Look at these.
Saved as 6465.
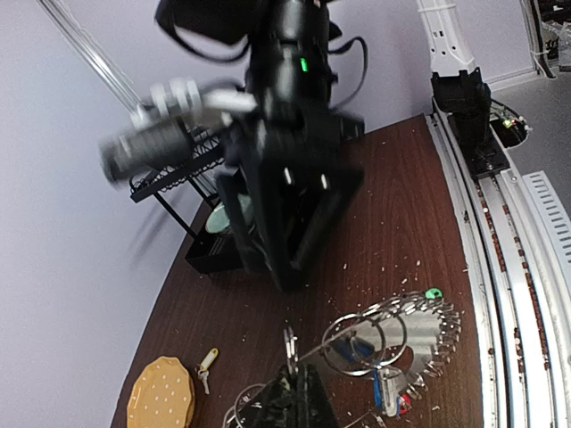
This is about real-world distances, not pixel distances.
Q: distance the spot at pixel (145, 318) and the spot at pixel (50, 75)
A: The Euclidean distance from the spot at pixel (145, 318) to the spot at pixel (50, 75) measures 699 millimeters.
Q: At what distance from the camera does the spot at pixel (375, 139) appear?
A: The distance from the camera to the spot at pixel (375, 139) is 646 millimeters.
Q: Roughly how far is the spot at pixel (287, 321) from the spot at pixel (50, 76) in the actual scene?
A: distance from the spot at pixel (287, 321) to the spot at pixel (50, 76) is roughly 839 millimeters
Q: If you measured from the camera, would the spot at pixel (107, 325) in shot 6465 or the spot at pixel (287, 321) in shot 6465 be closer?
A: From the camera's viewpoint, the closer of the spot at pixel (107, 325) in shot 6465 and the spot at pixel (287, 321) in shot 6465 is the spot at pixel (287, 321) in shot 6465.
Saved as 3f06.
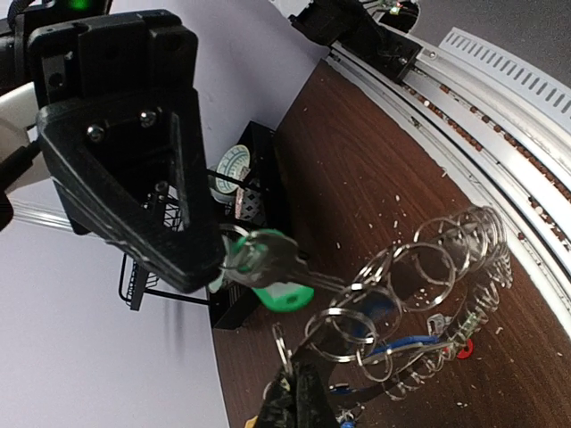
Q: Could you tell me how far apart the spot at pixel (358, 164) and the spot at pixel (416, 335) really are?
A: The segment joining the spot at pixel (358, 164) and the spot at pixel (416, 335) has a length of 252 millimeters.
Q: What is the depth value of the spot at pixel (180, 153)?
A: The spot at pixel (180, 153) sits 98 millimeters from the camera.
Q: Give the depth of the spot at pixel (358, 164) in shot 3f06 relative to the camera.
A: The camera's distance to the spot at pixel (358, 164) in shot 3f06 comes out to 429 millimeters.
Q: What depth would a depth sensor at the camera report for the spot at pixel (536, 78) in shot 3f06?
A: The spot at pixel (536, 78) in shot 3f06 sits 214 millimeters from the camera.
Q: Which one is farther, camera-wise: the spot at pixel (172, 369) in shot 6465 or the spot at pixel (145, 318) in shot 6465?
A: Of the pair the spot at pixel (172, 369) in shot 6465 and the spot at pixel (145, 318) in shot 6465, the one farther out is the spot at pixel (145, 318) in shot 6465.
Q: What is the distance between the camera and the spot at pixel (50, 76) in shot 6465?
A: Along the camera's viewing axis, the spot at pixel (50, 76) in shot 6465 is 546 millimeters out.
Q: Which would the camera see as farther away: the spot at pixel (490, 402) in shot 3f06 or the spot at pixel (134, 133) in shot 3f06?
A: Depth comparison of the spot at pixel (490, 402) in shot 3f06 and the spot at pixel (134, 133) in shot 3f06: the farther is the spot at pixel (490, 402) in shot 3f06.
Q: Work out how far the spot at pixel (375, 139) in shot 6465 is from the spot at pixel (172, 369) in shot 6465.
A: The direct distance between the spot at pixel (375, 139) in shot 6465 and the spot at pixel (172, 369) in shot 6465 works out to 642 millimeters.
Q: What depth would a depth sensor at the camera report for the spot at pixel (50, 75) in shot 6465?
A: The spot at pixel (50, 75) in shot 6465 is at a depth of 547 millimeters.
